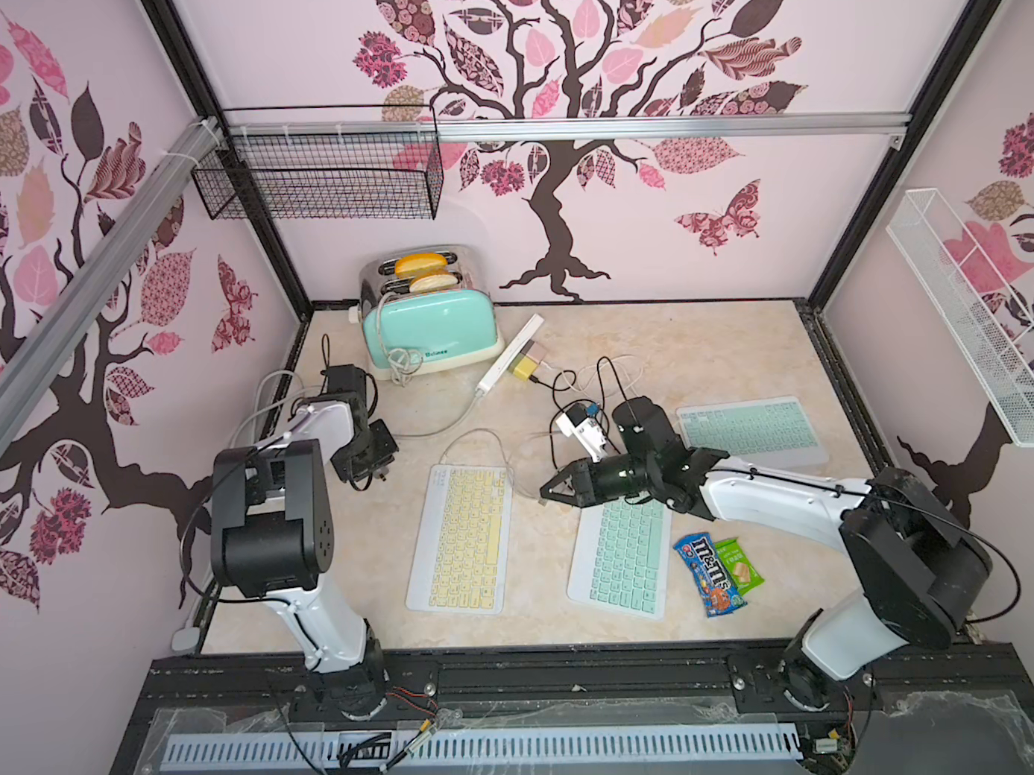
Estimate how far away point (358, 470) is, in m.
0.868
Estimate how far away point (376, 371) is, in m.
1.085
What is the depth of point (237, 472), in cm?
50.1
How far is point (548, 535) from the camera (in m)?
0.898
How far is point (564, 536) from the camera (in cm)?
89.6
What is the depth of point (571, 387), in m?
1.070
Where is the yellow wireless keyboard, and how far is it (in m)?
(460, 560), 0.870 m
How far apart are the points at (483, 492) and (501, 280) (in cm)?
50.6
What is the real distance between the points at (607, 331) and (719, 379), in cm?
25.2
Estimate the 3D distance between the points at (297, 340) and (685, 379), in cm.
86.9
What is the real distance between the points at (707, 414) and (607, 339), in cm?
26.2
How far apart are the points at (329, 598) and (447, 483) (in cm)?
38.0
